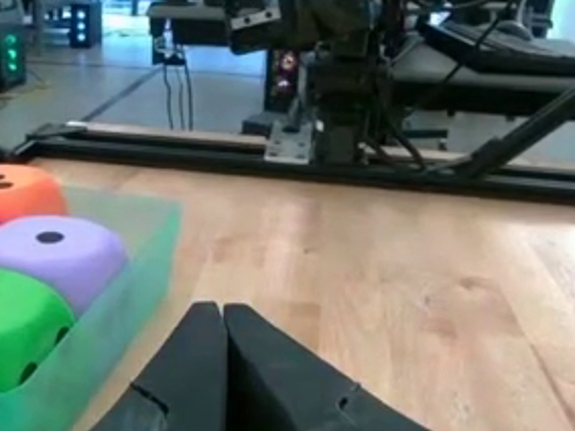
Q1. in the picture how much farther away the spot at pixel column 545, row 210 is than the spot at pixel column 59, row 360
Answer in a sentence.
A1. The gap is 43.5 cm.

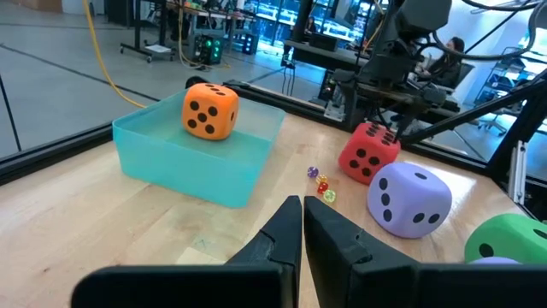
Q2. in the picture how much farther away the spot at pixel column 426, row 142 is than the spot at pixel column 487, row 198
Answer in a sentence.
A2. The gap is 19.2 cm.

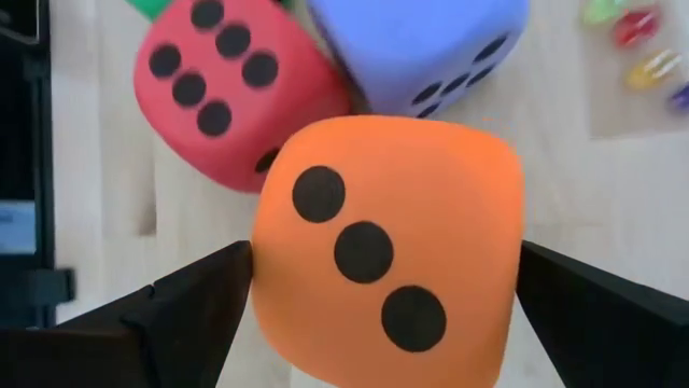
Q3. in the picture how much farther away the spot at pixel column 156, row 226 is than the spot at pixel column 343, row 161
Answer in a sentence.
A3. The gap is 15.0 cm.

